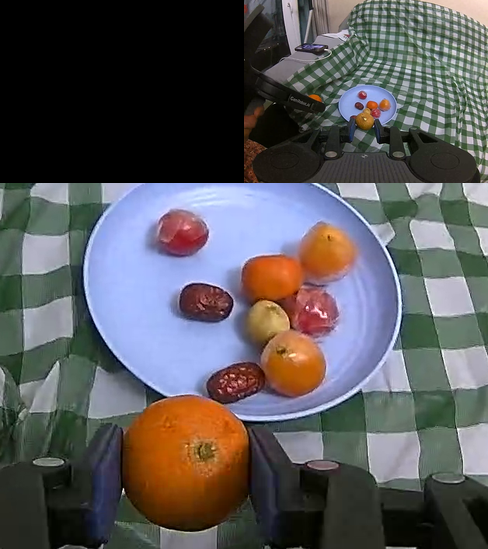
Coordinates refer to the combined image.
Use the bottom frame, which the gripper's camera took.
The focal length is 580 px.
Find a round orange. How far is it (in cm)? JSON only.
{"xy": [186, 461], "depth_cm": 12.5}
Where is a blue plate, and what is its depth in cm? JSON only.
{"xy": [128, 246], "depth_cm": 37.7}
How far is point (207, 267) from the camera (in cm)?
38.0
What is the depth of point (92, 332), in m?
0.335
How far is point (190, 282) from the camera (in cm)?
35.4
